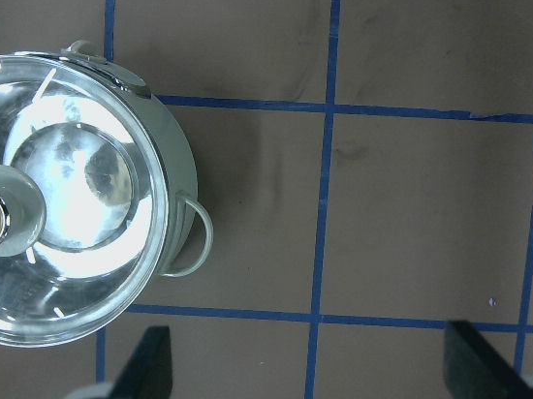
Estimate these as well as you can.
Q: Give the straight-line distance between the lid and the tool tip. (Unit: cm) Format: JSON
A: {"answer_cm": 32.7}
